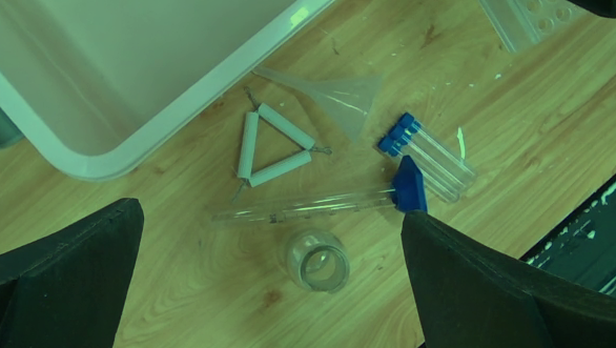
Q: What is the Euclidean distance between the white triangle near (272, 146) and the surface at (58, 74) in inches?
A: Around 6.7 in.
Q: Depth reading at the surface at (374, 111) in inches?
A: Around 15.5 in.
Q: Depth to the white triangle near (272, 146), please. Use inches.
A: Around 14.9 in.
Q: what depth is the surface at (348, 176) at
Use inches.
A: Around 15.4 in.
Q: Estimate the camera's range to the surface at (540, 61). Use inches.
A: Around 16.4 in.
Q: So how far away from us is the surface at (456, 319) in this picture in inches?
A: Around 4.3 in.
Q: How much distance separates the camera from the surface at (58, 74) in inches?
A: Around 11.7 in.
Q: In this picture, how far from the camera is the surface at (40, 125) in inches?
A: Around 8.4 in.
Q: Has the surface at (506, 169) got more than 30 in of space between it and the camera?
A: No.
